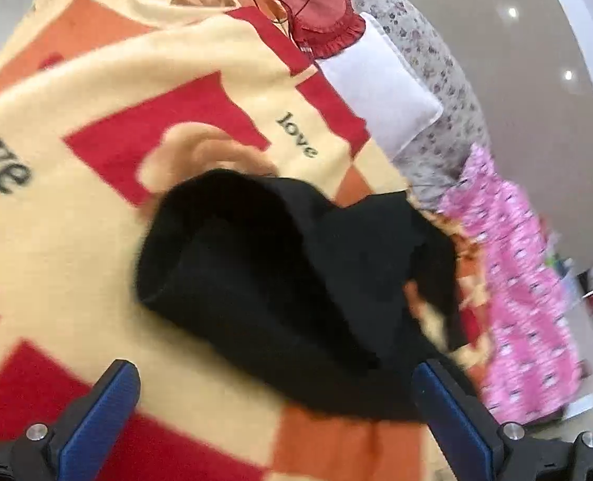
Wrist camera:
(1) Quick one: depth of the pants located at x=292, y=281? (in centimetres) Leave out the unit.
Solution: 17.8
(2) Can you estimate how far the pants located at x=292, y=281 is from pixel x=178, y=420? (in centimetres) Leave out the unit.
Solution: 9.6
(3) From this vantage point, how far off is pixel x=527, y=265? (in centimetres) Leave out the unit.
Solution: 106.1
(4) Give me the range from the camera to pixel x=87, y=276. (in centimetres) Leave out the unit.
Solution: 10.9
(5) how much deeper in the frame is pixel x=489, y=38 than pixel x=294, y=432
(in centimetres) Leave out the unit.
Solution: 83.3
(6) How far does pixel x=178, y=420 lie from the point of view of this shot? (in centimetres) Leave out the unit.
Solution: 11.1
